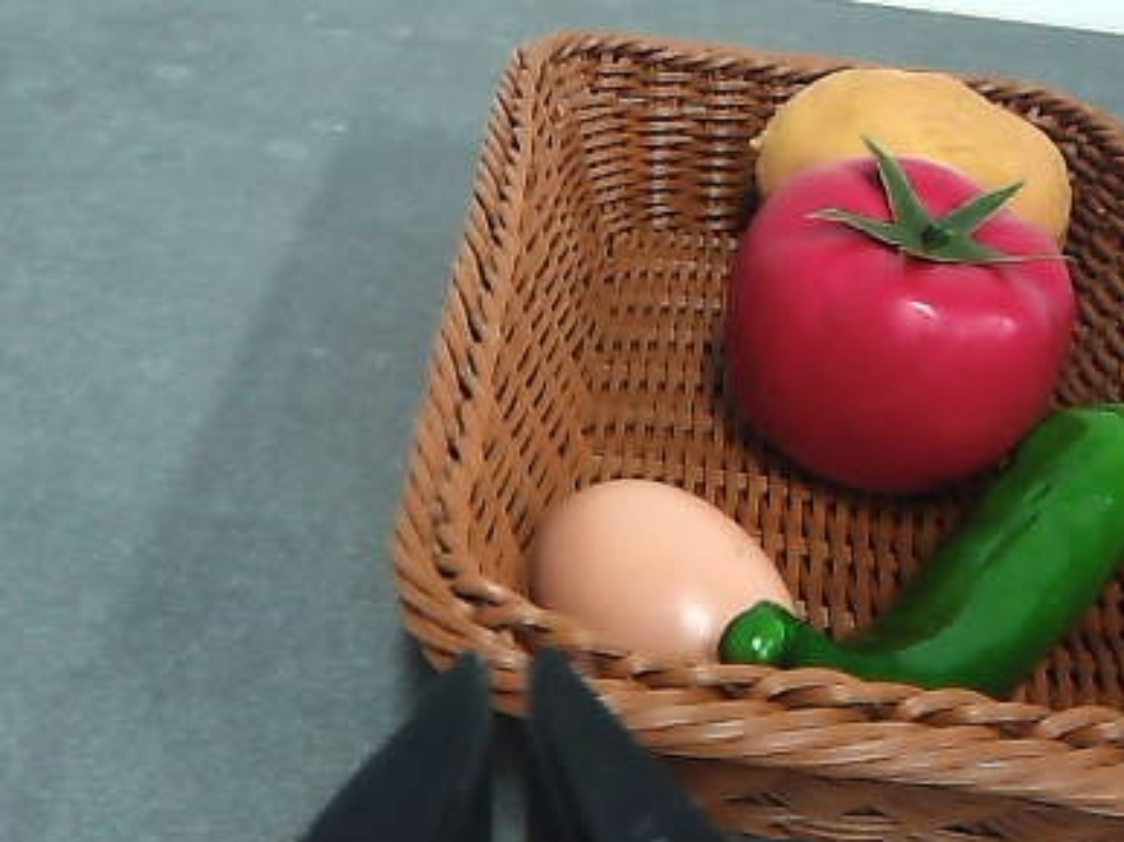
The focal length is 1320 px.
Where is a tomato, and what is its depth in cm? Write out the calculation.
Pixel: (898, 370)
Edge pixels: (733, 273), (1056, 376)
Size in the image = √((1056 − 733)² + (376 − 273)²) = 339 px
Physical size ≈ 7.5 cm
Distance from the camera = focal length × physical size ÷ size in the image = 1320 × 7.5 ÷ 339 = 29.2 cm
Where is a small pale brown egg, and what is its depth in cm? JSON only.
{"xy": [646, 561], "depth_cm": 24.3}
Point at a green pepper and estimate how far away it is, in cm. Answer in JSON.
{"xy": [1052, 529], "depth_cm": 27.5}
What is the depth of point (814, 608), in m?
0.293
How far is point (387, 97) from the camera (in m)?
0.537
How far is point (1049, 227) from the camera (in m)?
0.384
